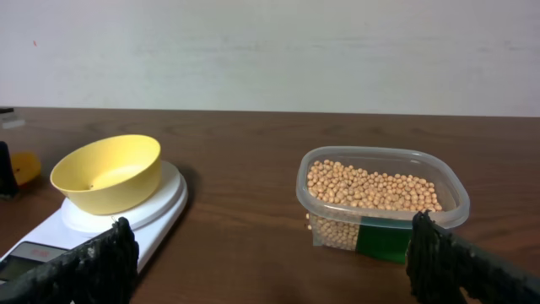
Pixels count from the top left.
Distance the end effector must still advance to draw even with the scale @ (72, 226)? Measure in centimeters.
17.2 centimeters along the approach axis.
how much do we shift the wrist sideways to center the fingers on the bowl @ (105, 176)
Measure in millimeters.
Estimate: 213 millimeters left.
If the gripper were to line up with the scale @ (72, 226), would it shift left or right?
Left, I think.
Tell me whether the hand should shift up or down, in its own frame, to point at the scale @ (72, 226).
The gripper should go down.
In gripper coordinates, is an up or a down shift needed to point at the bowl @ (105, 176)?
Move the gripper down.
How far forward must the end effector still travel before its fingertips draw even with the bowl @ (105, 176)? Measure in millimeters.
237 millimeters along the approach axis.
